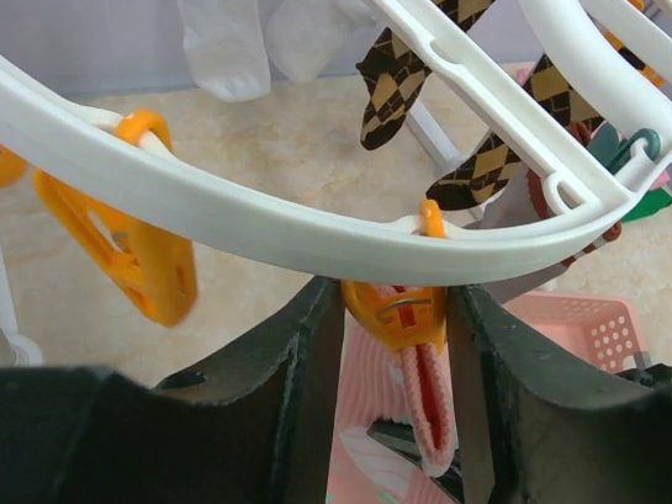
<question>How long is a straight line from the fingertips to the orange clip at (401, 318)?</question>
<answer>1.7 cm.</answer>
